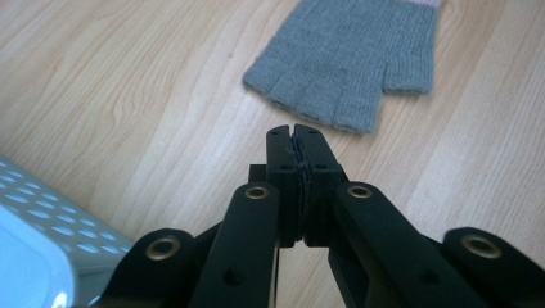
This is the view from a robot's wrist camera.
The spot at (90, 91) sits 0.207 m from the camera.
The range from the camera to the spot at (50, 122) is 0.201 m.
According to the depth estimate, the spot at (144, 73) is 0.207 m from the camera.
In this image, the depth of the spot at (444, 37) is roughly 0.193 m.
